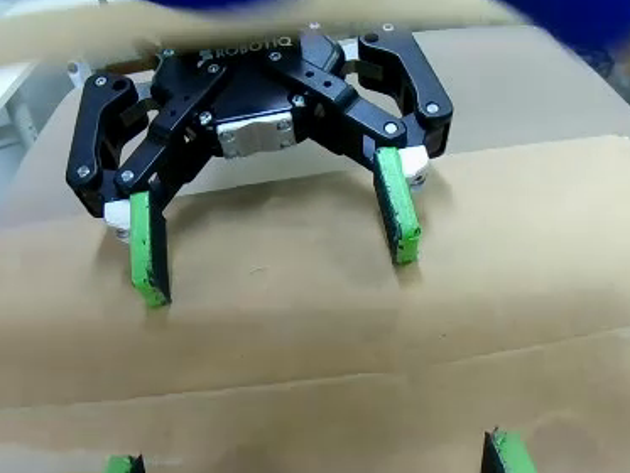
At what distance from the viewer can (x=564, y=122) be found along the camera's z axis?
0.494 m

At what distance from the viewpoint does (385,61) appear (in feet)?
0.809

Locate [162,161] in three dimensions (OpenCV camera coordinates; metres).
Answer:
(-0.056, -0.029, 0.224)

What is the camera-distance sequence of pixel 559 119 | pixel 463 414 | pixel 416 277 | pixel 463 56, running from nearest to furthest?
pixel 463 414 → pixel 416 277 → pixel 559 119 → pixel 463 56

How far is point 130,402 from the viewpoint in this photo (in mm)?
183

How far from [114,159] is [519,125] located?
368 millimetres

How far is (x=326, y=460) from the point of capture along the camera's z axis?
0.522 ft

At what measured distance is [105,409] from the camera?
0.182m

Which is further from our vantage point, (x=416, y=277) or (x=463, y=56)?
(x=463, y=56)

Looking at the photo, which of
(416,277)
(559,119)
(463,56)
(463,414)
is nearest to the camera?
(463,414)

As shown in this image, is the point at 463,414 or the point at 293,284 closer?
the point at 463,414

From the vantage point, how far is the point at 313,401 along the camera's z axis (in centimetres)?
17.6

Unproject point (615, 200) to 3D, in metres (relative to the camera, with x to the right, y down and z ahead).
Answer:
(0.126, -0.016, 0.236)

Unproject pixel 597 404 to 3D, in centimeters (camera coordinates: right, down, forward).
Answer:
(8.3, 4.7, 16.1)

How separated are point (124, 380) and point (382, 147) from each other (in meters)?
0.122

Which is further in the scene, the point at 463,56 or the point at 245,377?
the point at 463,56

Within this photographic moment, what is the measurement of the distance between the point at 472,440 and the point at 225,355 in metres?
0.083

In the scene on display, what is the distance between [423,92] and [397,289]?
76mm

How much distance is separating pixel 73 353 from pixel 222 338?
5.5 cm

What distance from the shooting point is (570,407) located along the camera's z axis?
0.162 metres

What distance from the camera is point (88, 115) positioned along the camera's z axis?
228 millimetres

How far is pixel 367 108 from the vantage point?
228 mm

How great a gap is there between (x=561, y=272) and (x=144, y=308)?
0.498 ft
